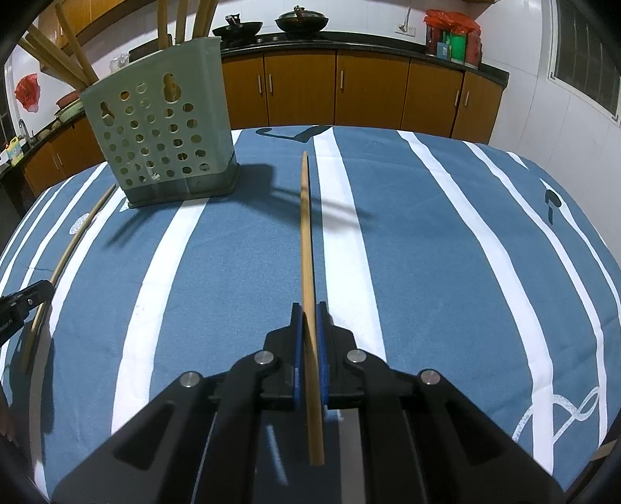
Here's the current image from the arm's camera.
The spot at pixel 117,139 closer than 7 cm to the lens? (Y/N)
N.
the depth at the spot at pixel 333,80 in cm?
106.9 cm or so.
Estimate how far from the lens the spot at pixel 307,88 is. Measure in cm.
110.3 cm or so.
Distance of the spot at pixel 164,339 from the lens in cm?
The camera is 12.0 cm from the spot at pixel 164,339.
What's the range from the camera to the spot at pixel 439,285 in cm?
The spot at pixel 439,285 sits about 14.5 cm away.
Which of the spot at pixel 107,243 and the spot at pixel 250,310 is at the greater distance from the camera?
The spot at pixel 107,243 is the more distant one.
